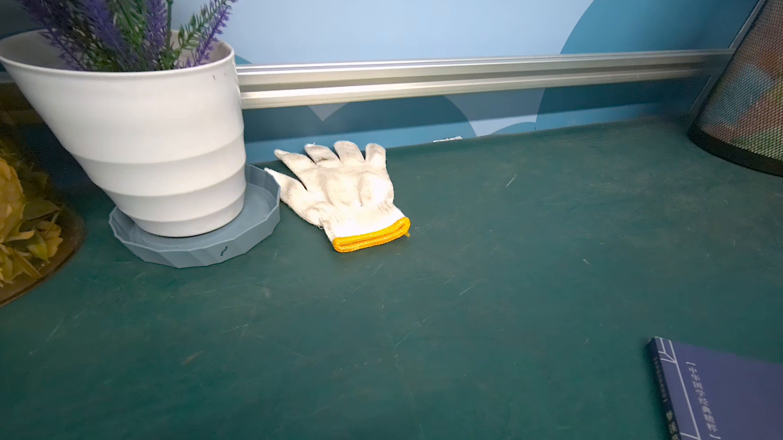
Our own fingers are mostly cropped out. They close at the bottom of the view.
The lateral offset of the dark blue cover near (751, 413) from the gripper fingertips is 21cm to the right.
Along where the gripper points, the separation between its tips and the dark blue cover is 6cm.
